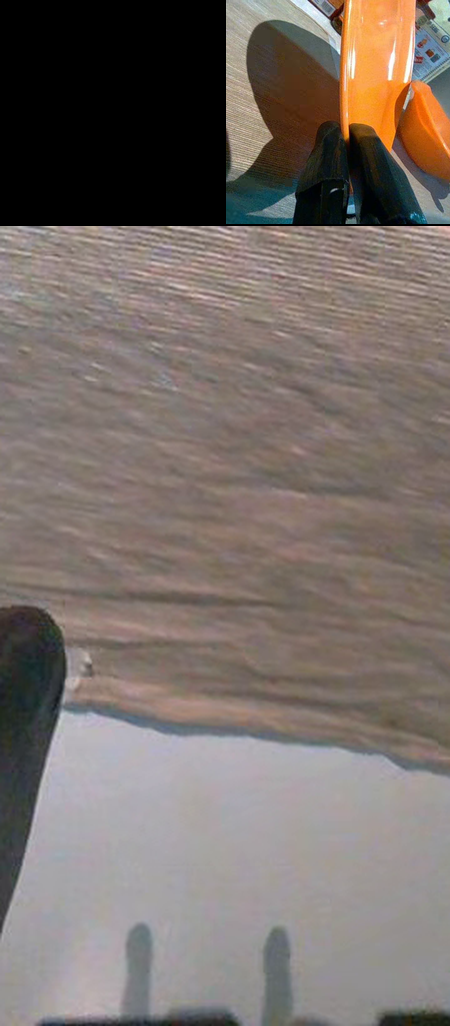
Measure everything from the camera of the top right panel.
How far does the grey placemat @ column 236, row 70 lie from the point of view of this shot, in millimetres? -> About 128 millimetres.
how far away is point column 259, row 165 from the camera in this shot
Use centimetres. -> Looks like 10.4 centimetres.
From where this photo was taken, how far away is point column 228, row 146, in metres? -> The camera is 0.098 metres from point column 228, row 146.
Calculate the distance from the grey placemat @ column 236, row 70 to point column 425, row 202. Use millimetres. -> approx 228 millimetres
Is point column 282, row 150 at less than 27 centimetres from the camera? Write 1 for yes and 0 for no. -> 1
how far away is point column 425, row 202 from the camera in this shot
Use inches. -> 8.4 inches or so.
